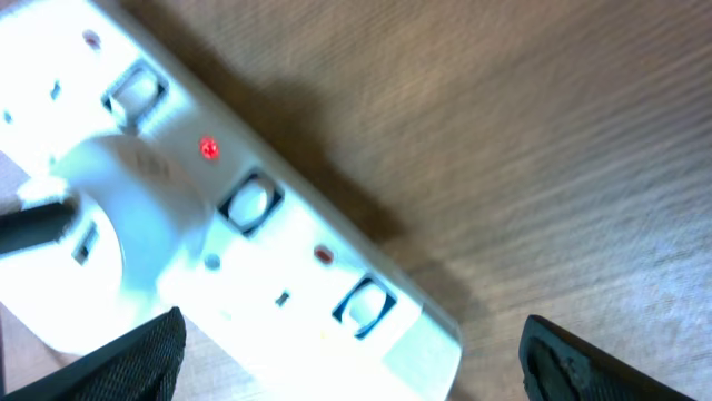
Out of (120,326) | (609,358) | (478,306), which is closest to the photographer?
(609,358)

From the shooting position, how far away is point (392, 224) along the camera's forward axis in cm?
13.9

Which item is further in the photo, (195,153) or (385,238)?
(385,238)

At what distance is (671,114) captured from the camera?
113 millimetres

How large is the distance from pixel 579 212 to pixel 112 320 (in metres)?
0.145

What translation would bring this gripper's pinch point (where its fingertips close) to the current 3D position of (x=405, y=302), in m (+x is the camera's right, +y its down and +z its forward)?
(0.018, -0.001, 0.023)

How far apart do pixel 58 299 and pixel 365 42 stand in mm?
114

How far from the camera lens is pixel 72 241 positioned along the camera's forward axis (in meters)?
0.081

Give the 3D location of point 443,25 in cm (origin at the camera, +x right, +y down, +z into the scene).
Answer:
(3.0, -5.7, 11.8)

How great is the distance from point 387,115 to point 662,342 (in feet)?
0.428

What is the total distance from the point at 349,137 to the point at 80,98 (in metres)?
0.092

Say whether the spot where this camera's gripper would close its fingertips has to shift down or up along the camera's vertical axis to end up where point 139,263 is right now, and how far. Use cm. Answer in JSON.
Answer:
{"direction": "up", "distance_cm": 2.0}

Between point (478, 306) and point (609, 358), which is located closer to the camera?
point (609, 358)

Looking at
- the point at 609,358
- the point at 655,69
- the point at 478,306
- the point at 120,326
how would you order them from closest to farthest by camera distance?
the point at 609,358
the point at 120,326
the point at 655,69
the point at 478,306

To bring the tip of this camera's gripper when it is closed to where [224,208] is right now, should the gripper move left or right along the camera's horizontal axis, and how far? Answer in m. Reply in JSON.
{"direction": "left", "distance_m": 0.042}

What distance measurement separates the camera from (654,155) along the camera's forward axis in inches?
4.58

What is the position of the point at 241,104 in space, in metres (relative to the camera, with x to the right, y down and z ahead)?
(-0.042, -0.036, 0.138)

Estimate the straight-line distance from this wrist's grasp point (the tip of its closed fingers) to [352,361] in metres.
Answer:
0.033

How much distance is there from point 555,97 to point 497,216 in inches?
1.74

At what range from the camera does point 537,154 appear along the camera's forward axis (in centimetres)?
12.3

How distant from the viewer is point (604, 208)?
123mm

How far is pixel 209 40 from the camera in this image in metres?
0.134

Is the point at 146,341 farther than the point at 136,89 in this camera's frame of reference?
No

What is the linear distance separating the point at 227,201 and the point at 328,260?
39mm

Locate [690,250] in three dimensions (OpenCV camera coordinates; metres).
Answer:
(0.115, 0.017, 0.121)

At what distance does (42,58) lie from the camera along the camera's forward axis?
11.8 cm

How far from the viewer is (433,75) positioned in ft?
0.403
